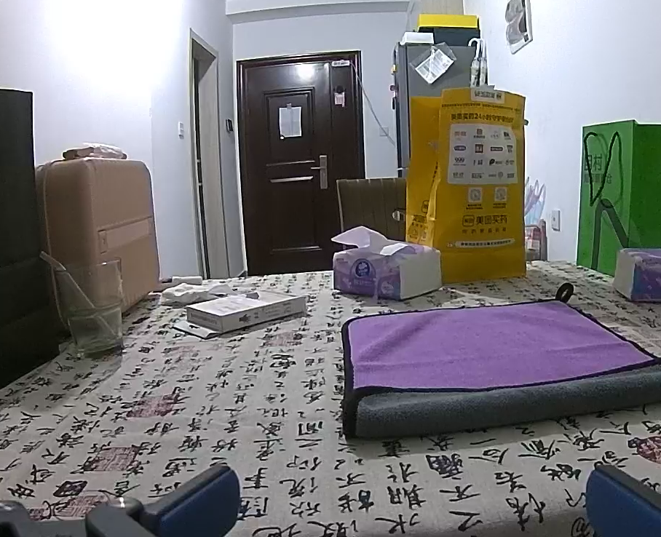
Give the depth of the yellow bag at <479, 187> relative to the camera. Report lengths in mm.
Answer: It's roughly 802 mm from the lens.
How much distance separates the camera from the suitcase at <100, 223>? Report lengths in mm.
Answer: The suitcase at <100, 223> sits about 682 mm away.
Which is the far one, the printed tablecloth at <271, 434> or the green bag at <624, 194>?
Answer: Looks like the green bag.
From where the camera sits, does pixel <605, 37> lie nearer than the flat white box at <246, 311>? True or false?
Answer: False.
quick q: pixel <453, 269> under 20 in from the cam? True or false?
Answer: False.
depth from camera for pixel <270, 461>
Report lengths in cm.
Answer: Around 33.2 cm.
